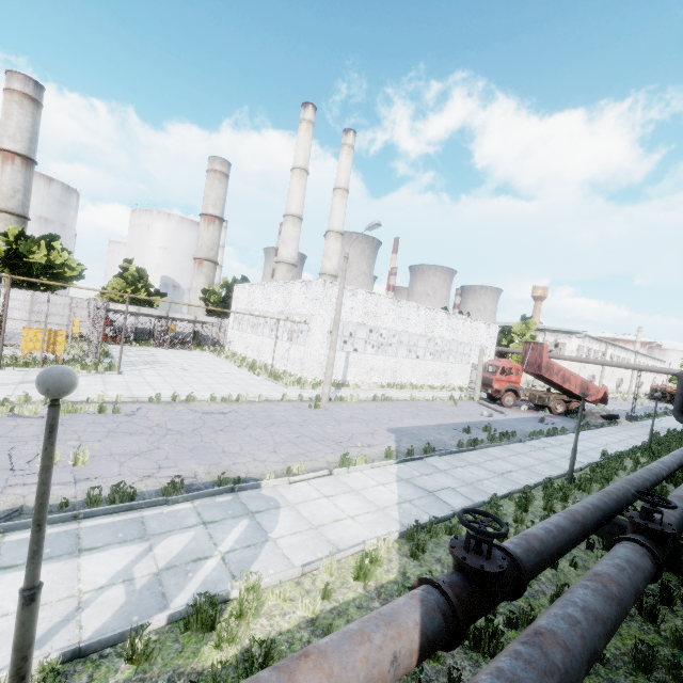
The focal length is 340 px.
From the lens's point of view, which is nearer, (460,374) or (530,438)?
(530,438)

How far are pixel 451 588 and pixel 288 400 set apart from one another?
1552 cm

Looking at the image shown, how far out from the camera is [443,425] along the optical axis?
61.5 feet

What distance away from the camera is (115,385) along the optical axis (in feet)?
54.7

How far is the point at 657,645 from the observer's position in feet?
17.9

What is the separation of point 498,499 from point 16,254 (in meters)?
45.5

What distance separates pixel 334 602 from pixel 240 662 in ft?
5.30

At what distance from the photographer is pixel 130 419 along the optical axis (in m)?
12.2

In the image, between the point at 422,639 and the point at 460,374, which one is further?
the point at 460,374

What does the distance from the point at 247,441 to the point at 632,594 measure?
1015 centimetres

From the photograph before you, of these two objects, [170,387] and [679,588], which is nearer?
[679,588]

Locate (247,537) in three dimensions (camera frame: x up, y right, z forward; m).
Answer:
(-3.79, -1.83, 6.61)

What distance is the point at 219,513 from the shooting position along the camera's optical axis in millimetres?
7254

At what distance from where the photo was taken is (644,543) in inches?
233

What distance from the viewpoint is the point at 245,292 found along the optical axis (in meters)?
37.0

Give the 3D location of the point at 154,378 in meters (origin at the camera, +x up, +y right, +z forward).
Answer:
(-2.12, -10.80, 19.69)

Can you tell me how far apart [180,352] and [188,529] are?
29.4 metres

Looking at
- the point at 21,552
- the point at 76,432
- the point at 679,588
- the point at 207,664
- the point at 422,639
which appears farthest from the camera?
the point at 76,432

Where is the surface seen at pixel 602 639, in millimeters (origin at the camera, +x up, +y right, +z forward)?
(-3475, 3040, 3979)

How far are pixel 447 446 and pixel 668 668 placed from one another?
9.73m

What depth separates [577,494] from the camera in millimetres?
11430

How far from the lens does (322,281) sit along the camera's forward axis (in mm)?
25594

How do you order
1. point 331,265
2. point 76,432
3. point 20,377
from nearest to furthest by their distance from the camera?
point 76,432
point 20,377
point 331,265
